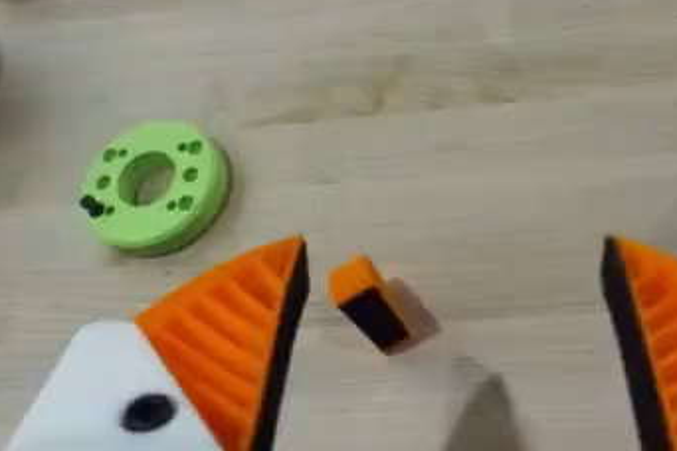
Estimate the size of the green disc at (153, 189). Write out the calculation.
Physical span ≈ 8.6 cm
Opposite edges: (103, 240), (207, 136)
Span in pixels = sqrt((207 - 103)^2 + (240 - 136)^2) = 147 px
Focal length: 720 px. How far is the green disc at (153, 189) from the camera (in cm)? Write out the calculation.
Depth = focal length * physical span / span in pixels = 720 * 8.6 / 147 = 42.1 cm
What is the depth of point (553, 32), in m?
0.464
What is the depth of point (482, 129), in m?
0.441
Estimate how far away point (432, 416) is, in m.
0.373
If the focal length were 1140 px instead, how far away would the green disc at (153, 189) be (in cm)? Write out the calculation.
Depth = focal length * physical span / span in pixels = 1140 * 8.6 / 147 = 66.7 cm
